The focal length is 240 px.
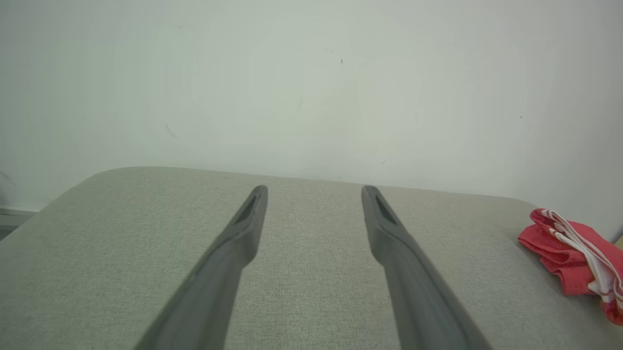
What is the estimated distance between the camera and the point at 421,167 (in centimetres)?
71.8

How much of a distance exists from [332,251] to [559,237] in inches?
13.92

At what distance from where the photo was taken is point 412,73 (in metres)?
0.593

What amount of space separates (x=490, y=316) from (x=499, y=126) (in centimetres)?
61.9

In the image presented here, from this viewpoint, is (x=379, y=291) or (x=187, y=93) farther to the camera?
(x=187, y=93)

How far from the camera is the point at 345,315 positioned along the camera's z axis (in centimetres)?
24.4

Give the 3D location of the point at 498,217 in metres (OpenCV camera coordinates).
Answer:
(0.399, 0.105, 0.487)

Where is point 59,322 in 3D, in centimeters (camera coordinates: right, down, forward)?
(-22.6, 14.1, 19.7)

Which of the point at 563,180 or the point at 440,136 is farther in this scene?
the point at 563,180

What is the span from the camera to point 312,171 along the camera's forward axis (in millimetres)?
683

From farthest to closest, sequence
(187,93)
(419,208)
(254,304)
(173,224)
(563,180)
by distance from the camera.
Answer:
(563,180) → (187,93) → (419,208) → (173,224) → (254,304)

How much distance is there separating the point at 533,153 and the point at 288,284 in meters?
0.901

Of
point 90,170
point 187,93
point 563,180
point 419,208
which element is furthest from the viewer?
point 563,180

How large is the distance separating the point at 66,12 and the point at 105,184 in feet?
1.319

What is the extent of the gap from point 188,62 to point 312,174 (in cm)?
41.3

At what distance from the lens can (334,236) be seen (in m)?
0.338

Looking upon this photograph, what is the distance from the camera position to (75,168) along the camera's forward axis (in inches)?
24.22

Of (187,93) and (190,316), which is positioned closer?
(190,316)

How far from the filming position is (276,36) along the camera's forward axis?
528 mm

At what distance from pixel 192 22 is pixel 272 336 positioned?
23.17 inches

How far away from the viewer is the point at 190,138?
0.609m

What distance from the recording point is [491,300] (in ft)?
0.934

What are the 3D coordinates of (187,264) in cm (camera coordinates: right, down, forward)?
(-13.8, 11.1, 26.7)
